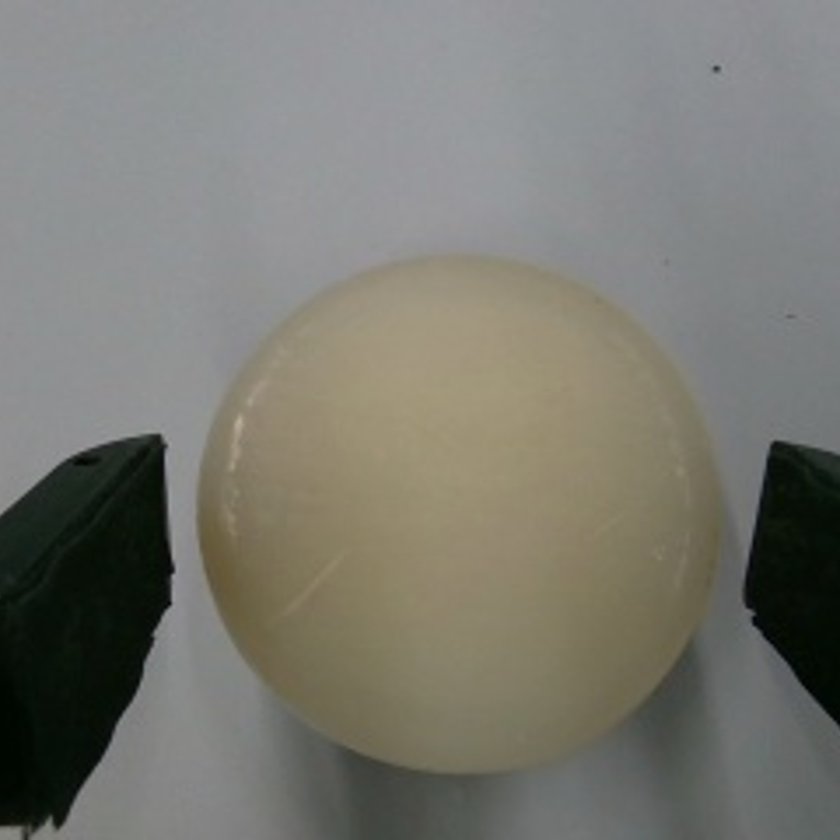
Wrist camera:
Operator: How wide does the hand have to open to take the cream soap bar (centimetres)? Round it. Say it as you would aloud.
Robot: Six centimetres.
